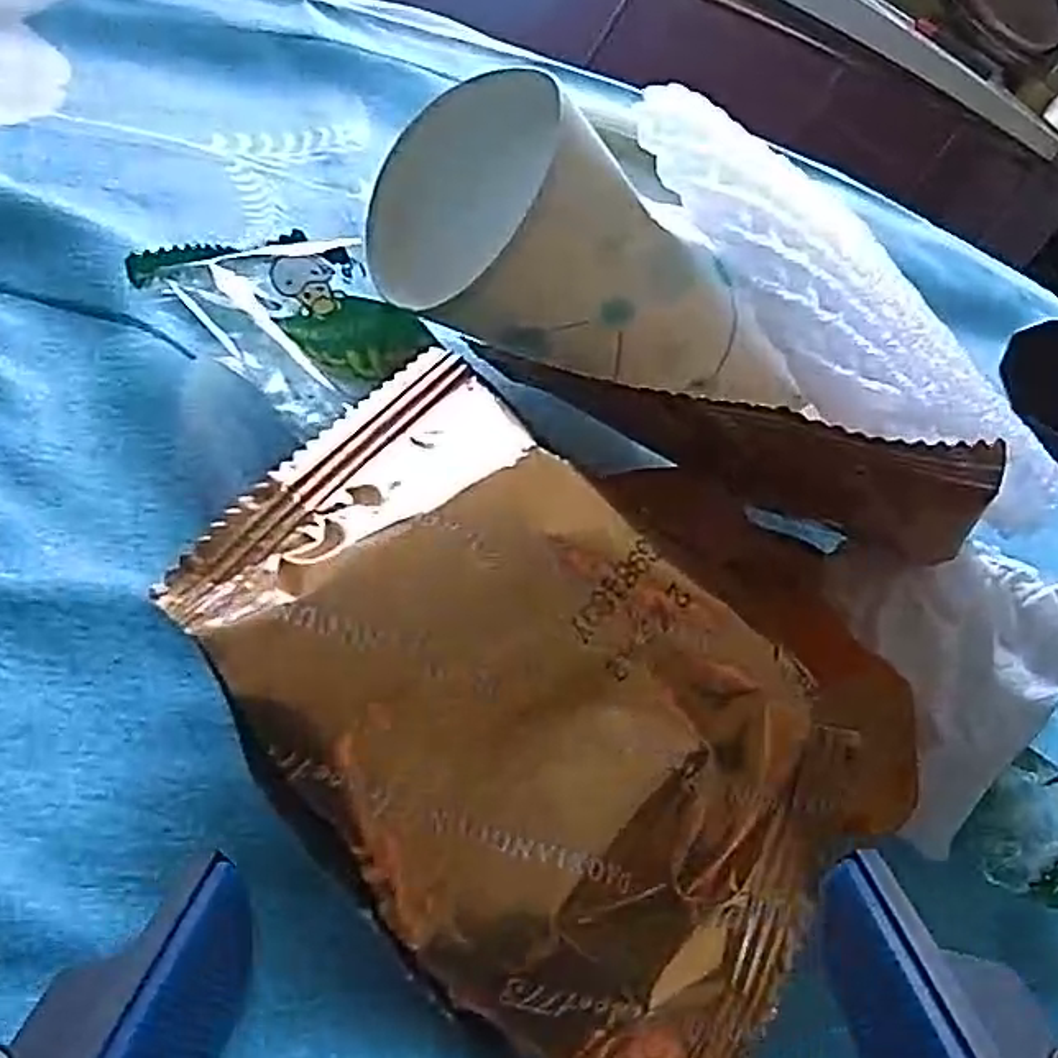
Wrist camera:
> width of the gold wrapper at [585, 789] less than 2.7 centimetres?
No.
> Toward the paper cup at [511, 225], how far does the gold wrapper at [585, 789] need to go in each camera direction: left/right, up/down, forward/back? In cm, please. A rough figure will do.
1 to the left, 9 up, 4 forward
